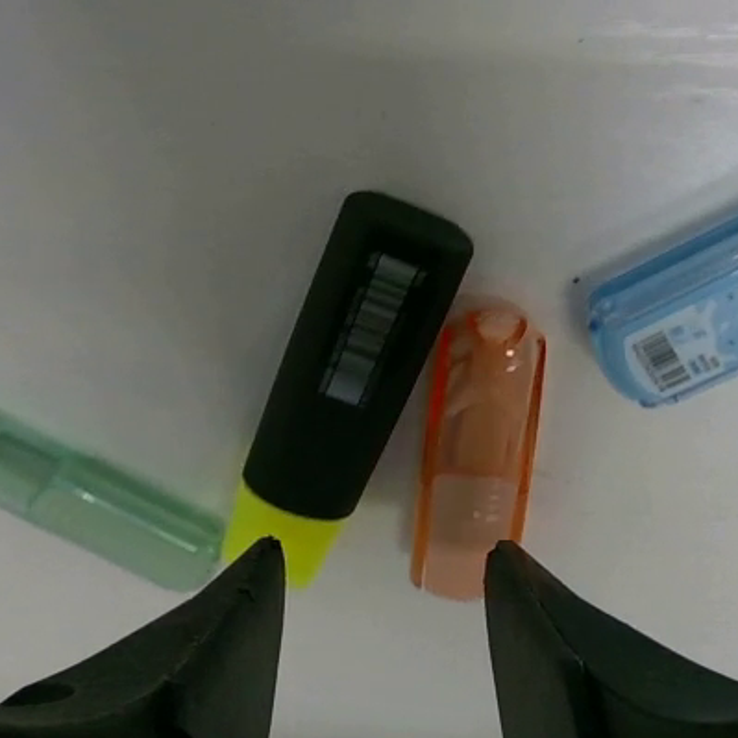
Query: Horizontal alignment with the pink highlighter at (x=489, y=354) requires moving which way, left or right?
Result: I'd say right.
Query: After going 0.5 in forward, am I still short of the pink highlighter at (x=489, y=354)?
Result: yes
